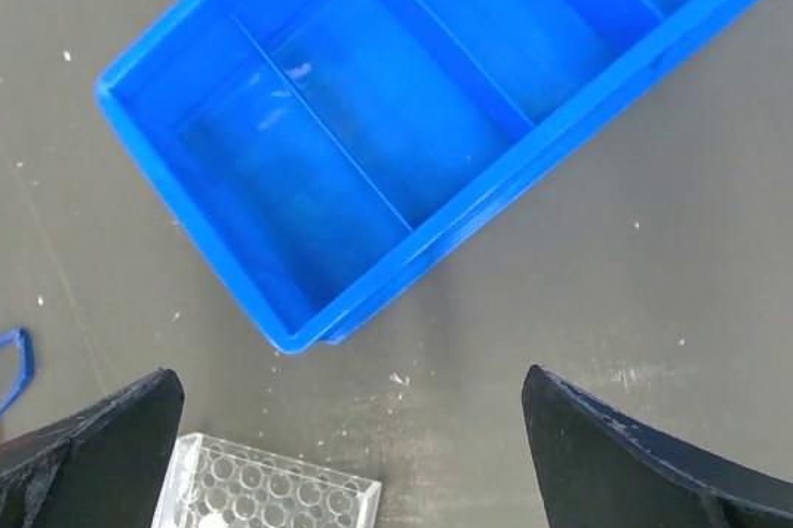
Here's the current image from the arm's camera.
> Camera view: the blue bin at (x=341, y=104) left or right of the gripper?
left
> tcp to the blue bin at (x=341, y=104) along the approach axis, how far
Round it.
about 27cm
